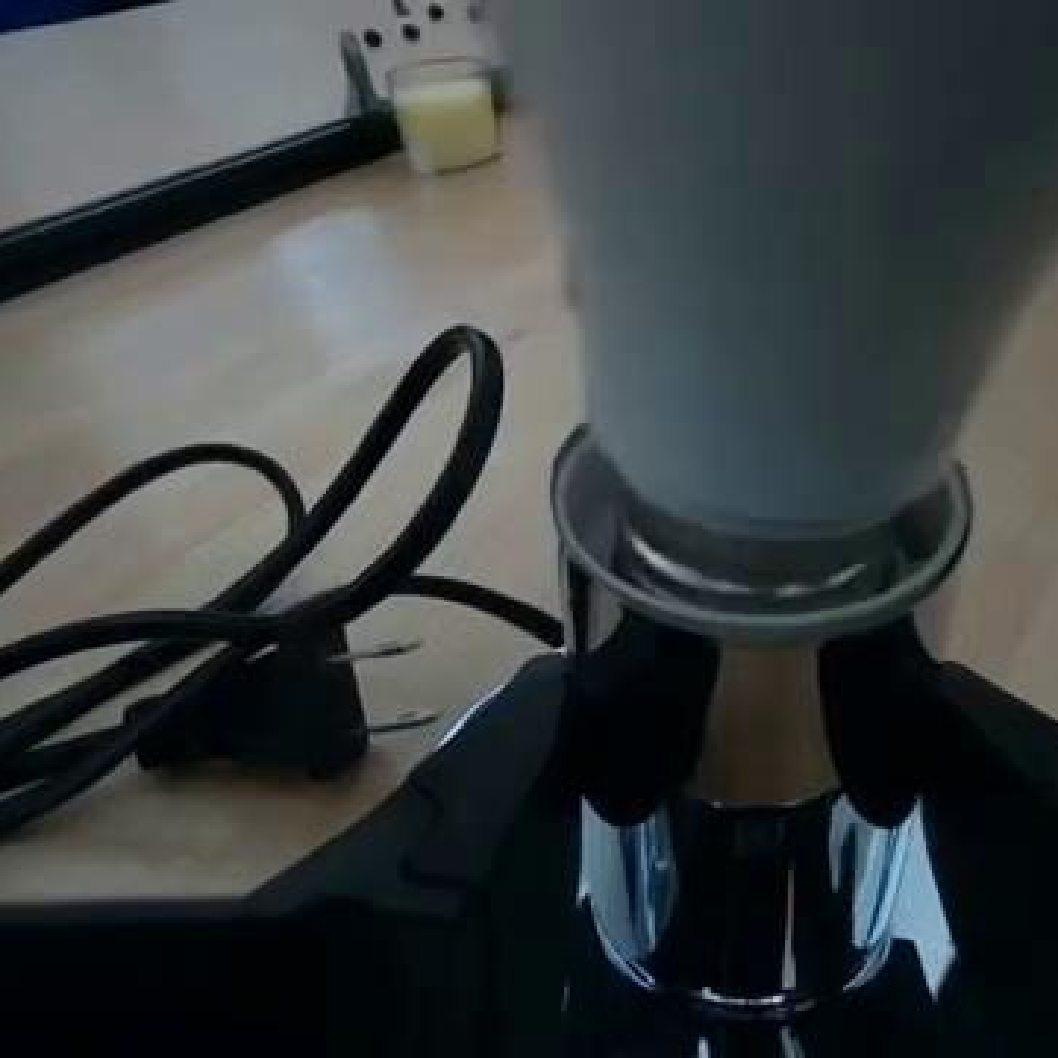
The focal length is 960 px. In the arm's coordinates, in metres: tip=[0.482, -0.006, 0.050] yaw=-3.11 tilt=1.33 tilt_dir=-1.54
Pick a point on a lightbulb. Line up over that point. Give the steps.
Lightbulb: pixel (759, 265)
Where the gripper would land: (735, 962)
Error right in the picture: about -0.004 m
Error up in the picture: about -0.017 m (as if seen from straight overhead; perspective puts the point's pixel above the landing spot)
Picture right, in the arm's axes = (cos(yaw), sin(yaw)) = (cos(-3.11), sin(-3.11)) = (-1.000, -0.032)
Picture up, in the arm's axes = (-sin(yaw), cos(yaw)) = (0.032, -1.000)
Move = error right * picture right + error up * picture up = -0.004 * (-1.000, -0.032) + (-0.017) * (0.032, -1.000) = (0.003, 0.017) m
Goal = tip + move = (0.482, -0.006) + (0.003, 0.017) = (0.485, 0.011) m
Length of the move = sqrt(0.003^2 + 0.017^2) = 0.017 m
Already lined up (within 0.02 m)? 0.017 < 0.02, so yes
